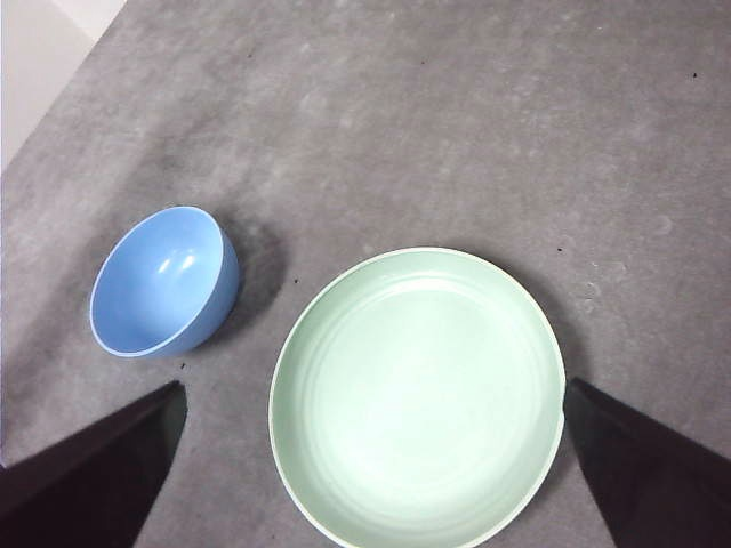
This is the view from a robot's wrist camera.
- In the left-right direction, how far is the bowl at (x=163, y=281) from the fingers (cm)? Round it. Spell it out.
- Left twenty centimetres
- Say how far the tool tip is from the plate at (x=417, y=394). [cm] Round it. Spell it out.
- Twenty-three centimetres
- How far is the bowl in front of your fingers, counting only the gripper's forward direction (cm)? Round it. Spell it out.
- Thirty-four centimetres
